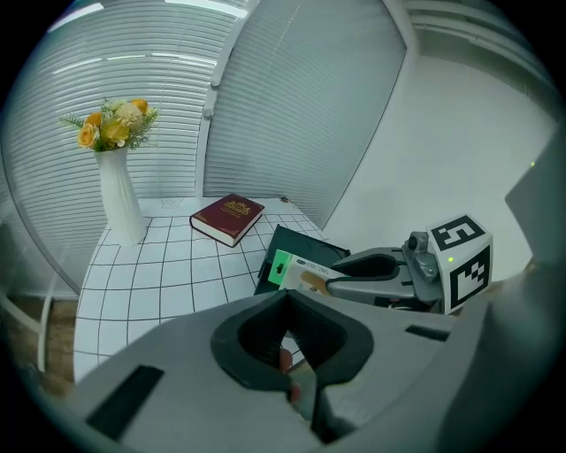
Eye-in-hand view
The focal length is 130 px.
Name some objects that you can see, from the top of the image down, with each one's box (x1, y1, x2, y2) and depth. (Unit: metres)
1. dark red book: [190, 194, 264, 247], 0.376 m
2. black box: [255, 225, 351, 295], 0.362 m

